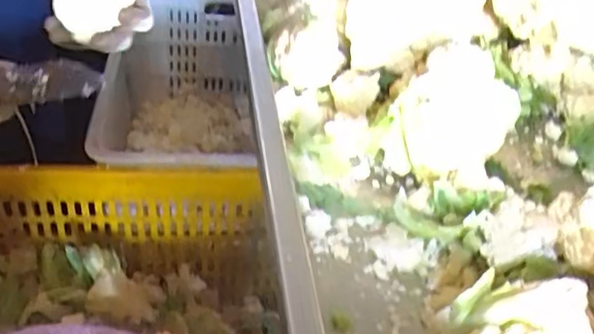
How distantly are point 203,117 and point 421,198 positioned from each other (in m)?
0.543

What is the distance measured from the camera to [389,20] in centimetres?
59.4

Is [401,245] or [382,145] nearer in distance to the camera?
[401,245]

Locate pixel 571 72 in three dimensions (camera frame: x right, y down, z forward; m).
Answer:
(0.276, -0.095, 0.628)

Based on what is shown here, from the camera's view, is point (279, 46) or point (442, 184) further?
point (279, 46)

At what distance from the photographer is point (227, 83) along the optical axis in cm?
122.9

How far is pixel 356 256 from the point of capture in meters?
0.467

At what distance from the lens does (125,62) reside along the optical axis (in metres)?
1.233

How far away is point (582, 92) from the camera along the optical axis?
619 millimetres

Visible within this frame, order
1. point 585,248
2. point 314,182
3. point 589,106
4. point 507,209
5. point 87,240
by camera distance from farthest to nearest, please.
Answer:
point 87,240
point 589,106
point 314,182
point 507,209
point 585,248

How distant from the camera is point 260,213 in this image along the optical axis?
76.6cm

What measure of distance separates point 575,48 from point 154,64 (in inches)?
32.23

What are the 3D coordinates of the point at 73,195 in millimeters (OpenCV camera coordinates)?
(-265, 34, 719)

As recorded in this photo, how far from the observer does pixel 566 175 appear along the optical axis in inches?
23.01

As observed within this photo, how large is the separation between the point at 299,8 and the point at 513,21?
0.215 metres

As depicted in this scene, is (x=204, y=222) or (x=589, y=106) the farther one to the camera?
(x=204, y=222)

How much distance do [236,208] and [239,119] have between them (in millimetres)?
344

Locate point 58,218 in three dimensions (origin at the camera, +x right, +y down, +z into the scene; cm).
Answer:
(-29.0, 6.3, 73.7)

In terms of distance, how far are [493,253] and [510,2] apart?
28.2 centimetres

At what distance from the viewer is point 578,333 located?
1.250ft

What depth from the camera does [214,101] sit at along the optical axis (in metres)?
1.267

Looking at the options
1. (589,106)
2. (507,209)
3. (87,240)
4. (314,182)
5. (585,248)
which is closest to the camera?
(585,248)

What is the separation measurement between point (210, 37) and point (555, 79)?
2.213 ft
